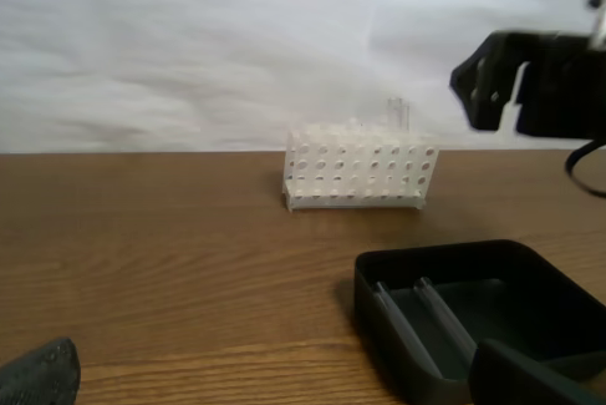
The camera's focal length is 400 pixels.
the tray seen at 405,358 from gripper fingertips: 21 cm.
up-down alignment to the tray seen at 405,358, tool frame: Down 13 cm.
